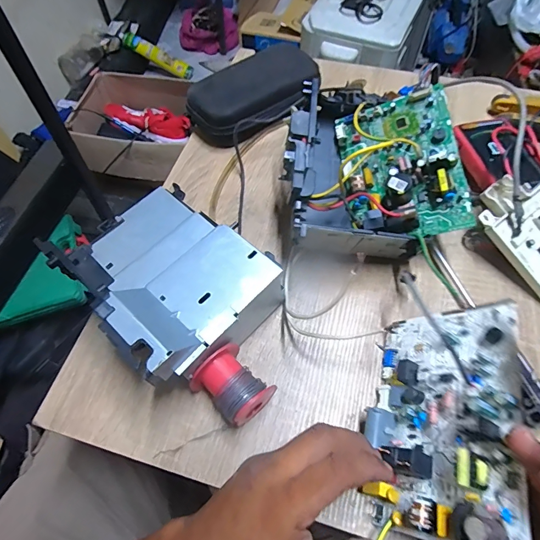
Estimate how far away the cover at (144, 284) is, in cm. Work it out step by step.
Edges: (36, 243), (281, 300)
Physical span ≈ 24.2 cm
Apparent span = √((281 − 36)² + (300 − 243)²) = 252 px
Focal length ≈ 390 px
Depth = focal length × physical span / apparent span = 390 × 24.2 / 252 = 37.5 cm
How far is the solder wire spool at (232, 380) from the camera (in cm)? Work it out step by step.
Edges: (206, 358), (260, 411)
Physical span ≈ 6.6 cm
Apparent span = √((260 − 206)² + (411 − 358)²) = 76 px
Depth = focal length × physical span / apparent span = 390 × 6.6 / 76 = 33.9 cm
